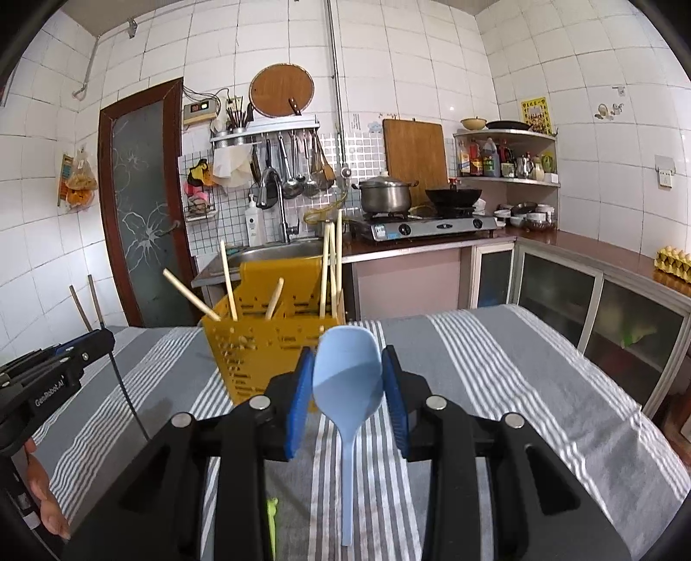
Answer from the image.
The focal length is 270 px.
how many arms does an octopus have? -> eight
distance from pixel [471, 273] to the blue spoon at [348, 380] (centimeters)? A rough figure will do. -> 123
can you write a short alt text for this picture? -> a gripper reaches over a striped tablecloth in a white-tiled kitchen, with a yellow holder of sticks on the table.
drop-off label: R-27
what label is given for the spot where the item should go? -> R-27
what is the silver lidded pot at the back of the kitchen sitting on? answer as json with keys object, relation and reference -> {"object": "silver lidded pot", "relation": "on", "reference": "stove"}
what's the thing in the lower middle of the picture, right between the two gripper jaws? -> a light blue spoon
